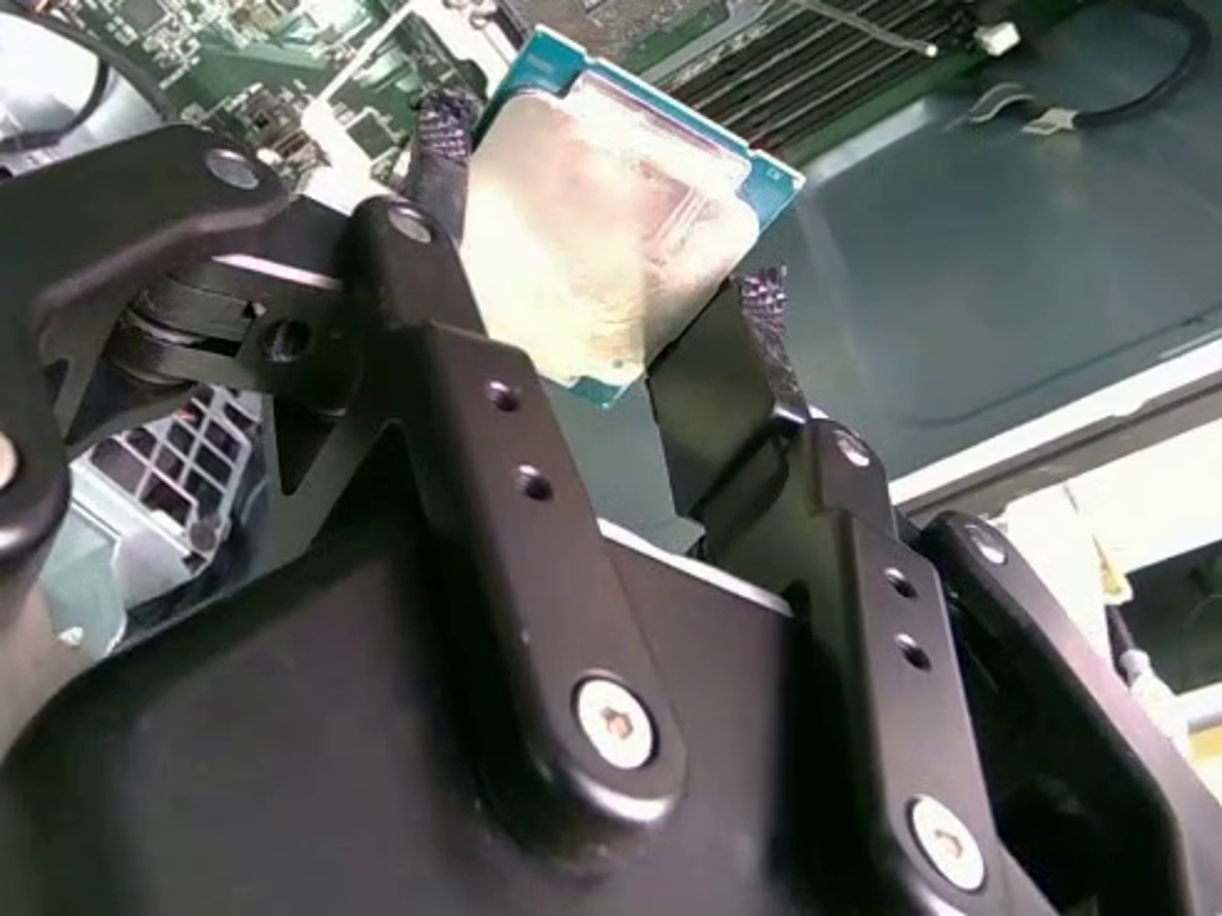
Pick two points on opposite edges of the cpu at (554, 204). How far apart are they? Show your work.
Physical span ≈ 4.1 cm
Endpoints: (472, 155), (707, 295)
Span in the image = √((707 − 472)² + (295 − 155)²) = 274 px
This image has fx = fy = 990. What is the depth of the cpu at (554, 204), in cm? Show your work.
Depth = focal length × physical span / span in the image = 990 × 4.1 / 274 = 14.8 cm
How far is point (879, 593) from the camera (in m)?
0.091
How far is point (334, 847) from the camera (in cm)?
5.6
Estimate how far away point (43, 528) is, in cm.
6.3
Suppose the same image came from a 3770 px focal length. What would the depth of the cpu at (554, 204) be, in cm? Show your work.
Depth = focal length × physical span / span in the image = 3770 × 4.1 / 274 = 56.4 cm
